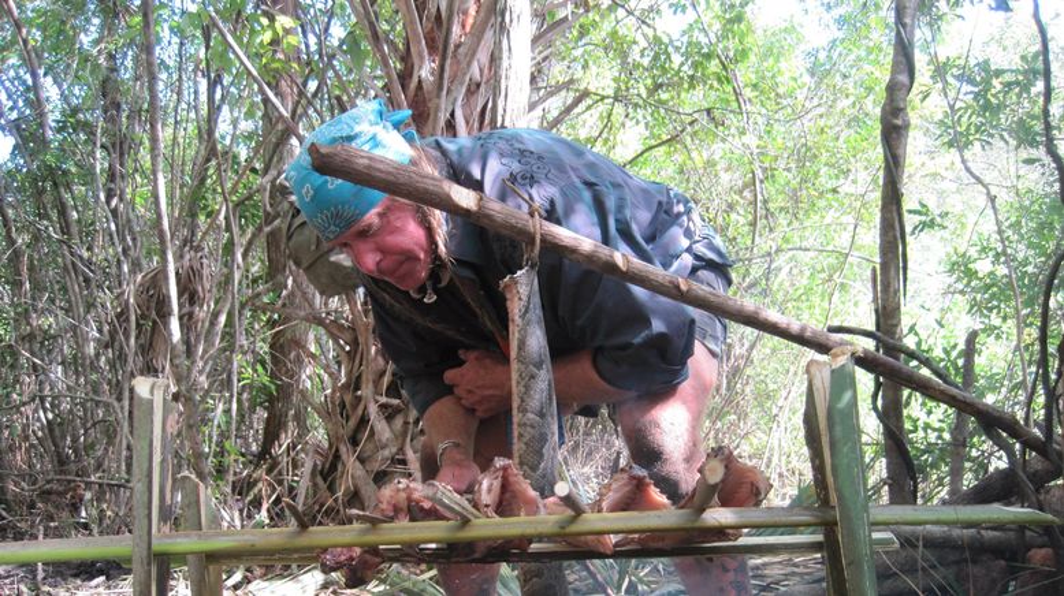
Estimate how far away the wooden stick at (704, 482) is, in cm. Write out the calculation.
Endpoints: (720, 454), (697, 512)
Physical size ≈ 8.7 cm
Size in the image = √((720 − 697)² + (512 − 454)²) = 62 px
Focal length ≈ 1020 px
Distance = focal length × physical size / size in the image = 1020 × 8.7 / 62 = 143.1 cm
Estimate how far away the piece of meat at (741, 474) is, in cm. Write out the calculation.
Endpoints: (728, 446), (728, 507)
Physical size ≈ 9.7 cm
Size in the image = 507 − 446 = 61 px
Distance = focal length × physical size / size in the image = 1020 × 9.7 / 61 = 162.2 cm
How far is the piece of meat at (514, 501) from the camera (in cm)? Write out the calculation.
Endpoints: (508, 458), (508, 549)
Physical size ≈ 14.4 cm
Size in the image = 549 − 458 = 91 px
Distance = focal length × physical size / size in the image = 1020 × 14.4 / 91 = 161.4 cm
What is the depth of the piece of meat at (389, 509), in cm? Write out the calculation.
Endpoints: (324, 572), (437, 483)
Physical size ≈ 23.2 cm
Size in the image = √((437 − 324)² + (572 − 483)²) = 144 px
Distance = focal length × physical size / size in the image = 1020 × 23.2 / 144 = 164.3 cm
